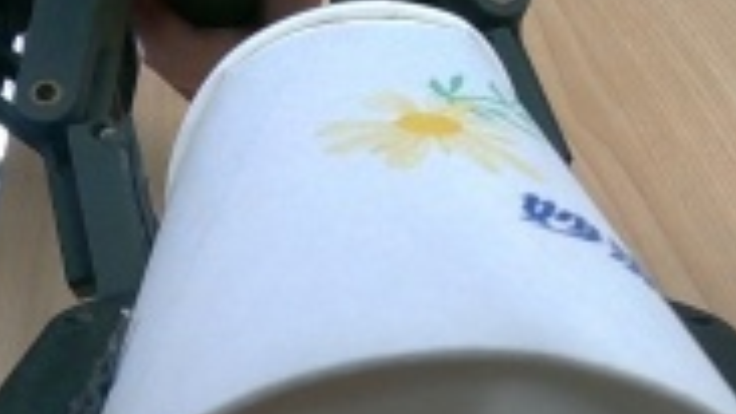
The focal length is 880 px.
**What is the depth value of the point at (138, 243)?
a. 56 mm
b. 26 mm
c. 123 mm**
c

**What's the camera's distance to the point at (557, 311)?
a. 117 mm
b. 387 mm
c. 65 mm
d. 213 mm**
c

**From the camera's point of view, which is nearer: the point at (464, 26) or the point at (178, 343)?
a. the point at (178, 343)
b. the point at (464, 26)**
a

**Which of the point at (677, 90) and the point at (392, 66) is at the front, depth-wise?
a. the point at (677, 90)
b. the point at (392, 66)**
b

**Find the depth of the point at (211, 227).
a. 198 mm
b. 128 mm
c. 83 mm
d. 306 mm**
c

